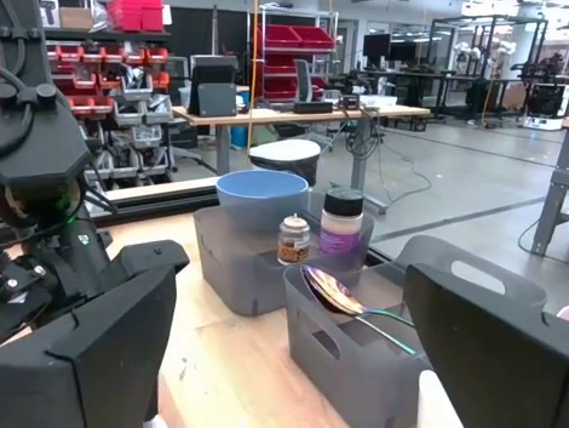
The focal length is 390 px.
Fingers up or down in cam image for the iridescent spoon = down
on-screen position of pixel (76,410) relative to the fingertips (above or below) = below
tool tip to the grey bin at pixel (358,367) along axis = 12 centimeters
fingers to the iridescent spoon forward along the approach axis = 22 centimeters
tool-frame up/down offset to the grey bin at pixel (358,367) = 14 centimeters down
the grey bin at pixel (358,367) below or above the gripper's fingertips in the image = below
